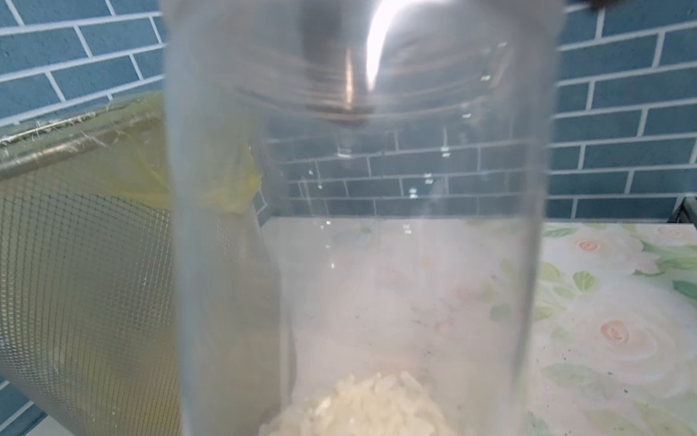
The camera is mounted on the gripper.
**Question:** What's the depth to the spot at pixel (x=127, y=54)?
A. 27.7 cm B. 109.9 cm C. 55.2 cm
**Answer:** C

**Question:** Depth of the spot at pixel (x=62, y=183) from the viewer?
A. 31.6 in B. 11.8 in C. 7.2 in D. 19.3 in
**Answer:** C

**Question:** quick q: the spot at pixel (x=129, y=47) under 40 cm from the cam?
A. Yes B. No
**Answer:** B

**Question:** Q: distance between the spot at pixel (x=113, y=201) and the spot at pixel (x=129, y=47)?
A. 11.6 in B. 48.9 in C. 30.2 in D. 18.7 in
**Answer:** D

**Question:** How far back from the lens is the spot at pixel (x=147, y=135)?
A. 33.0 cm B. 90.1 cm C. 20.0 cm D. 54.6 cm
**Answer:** C

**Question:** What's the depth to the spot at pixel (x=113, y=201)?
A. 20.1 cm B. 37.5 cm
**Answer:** A

